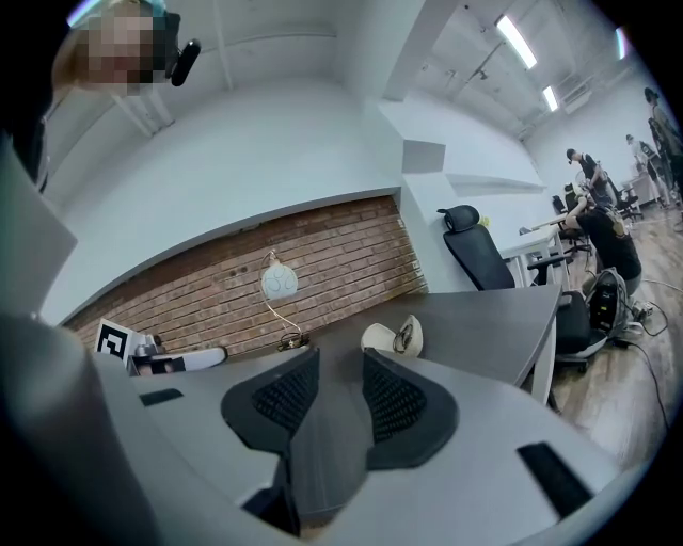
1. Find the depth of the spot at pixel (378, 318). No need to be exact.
669 millimetres
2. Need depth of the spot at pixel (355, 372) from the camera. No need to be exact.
319 millimetres
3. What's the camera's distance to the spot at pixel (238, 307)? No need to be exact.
801 millimetres
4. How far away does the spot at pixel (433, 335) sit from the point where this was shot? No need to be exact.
349 millimetres
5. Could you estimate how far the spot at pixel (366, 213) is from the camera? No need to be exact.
1039 millimetres
